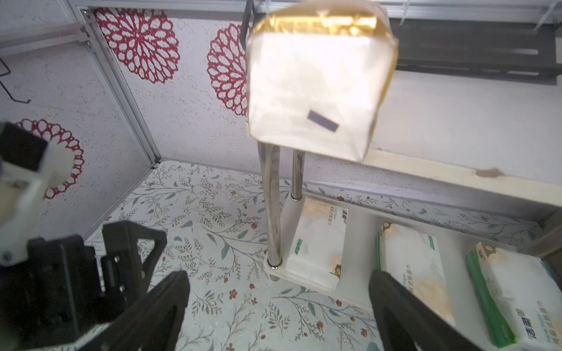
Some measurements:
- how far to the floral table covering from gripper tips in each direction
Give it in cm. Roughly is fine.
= left 6, down 31, forward 16
